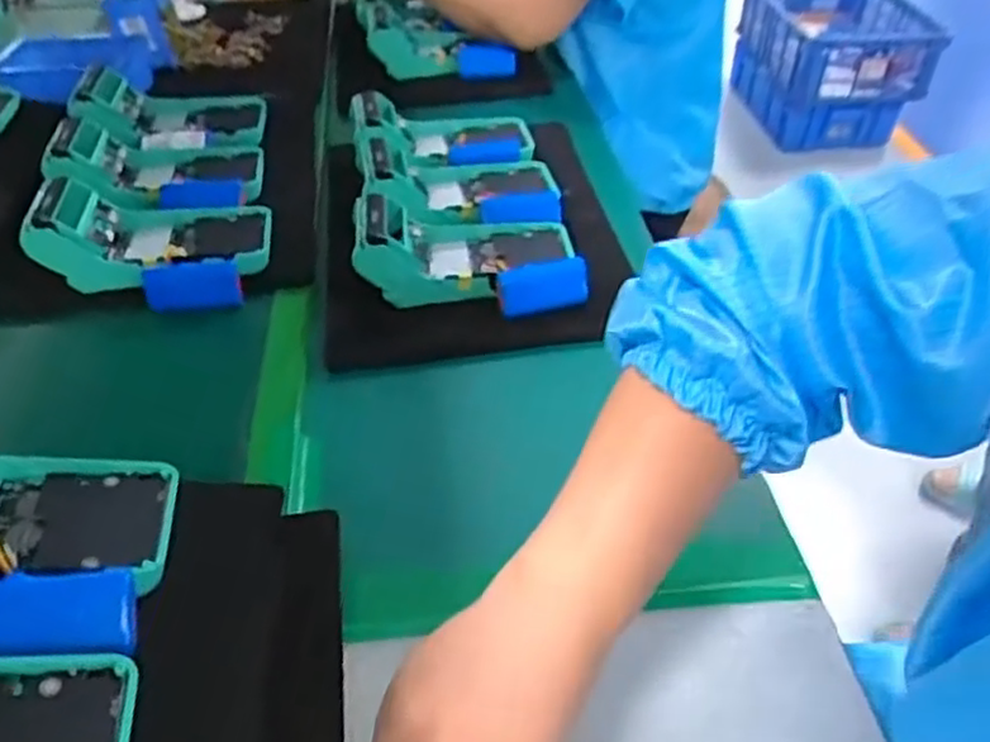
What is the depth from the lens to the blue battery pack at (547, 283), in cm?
59.5
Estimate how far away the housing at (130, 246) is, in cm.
61.2
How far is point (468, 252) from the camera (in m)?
0.587
